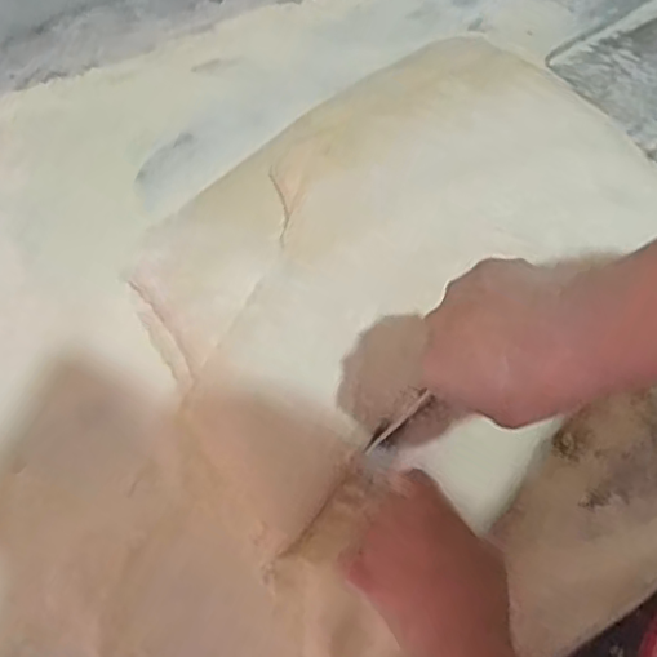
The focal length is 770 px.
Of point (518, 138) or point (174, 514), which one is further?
point (518, 138)

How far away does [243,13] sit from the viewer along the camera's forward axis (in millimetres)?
733

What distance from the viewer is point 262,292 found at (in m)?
0.561

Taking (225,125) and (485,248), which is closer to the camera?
(485,248)

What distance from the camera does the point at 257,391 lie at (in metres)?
0.520

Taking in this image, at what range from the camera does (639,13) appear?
0.767 m

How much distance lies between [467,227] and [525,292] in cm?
22.3

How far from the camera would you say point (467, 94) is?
2.065 feet

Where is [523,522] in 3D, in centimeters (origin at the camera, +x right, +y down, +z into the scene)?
(13.5, 13.3, 54.1)

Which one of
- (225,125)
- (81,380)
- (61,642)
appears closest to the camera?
(61,642)

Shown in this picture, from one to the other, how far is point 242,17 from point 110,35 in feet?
0.435

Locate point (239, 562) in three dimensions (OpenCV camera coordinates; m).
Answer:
(-0.060, 0.157, 0.536)

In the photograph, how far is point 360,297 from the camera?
1.795ft

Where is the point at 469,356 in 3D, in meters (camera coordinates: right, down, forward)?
(0.065, 0.013, 0.353)

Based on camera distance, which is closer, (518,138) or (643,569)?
(643,569)

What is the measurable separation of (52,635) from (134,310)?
0.759 feet

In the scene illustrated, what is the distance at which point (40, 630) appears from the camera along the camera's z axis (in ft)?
1.702

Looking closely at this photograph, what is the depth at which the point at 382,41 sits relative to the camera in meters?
0.761

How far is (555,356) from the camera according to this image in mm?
326

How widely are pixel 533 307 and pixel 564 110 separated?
0.357 meters

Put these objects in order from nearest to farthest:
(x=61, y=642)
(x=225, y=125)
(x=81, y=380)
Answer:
(x=61, y=642) → (x=81, y=380) → (x=225, y=125)

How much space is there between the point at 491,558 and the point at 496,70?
1.321ft

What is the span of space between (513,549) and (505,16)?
531 millimetres
